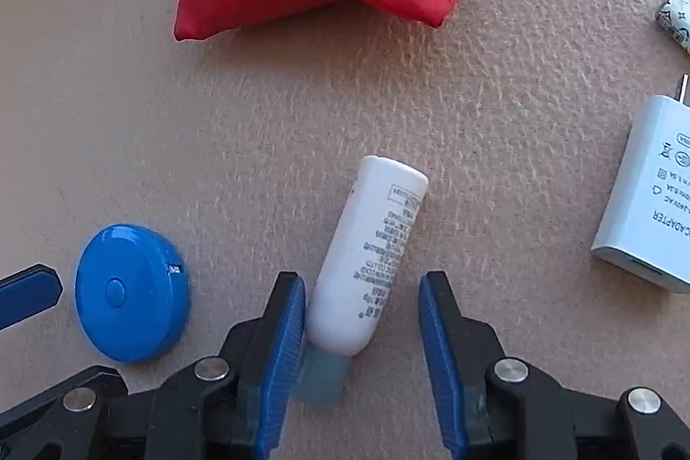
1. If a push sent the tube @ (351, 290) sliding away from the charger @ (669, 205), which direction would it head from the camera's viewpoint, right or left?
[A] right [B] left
B
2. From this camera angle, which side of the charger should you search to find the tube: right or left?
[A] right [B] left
B
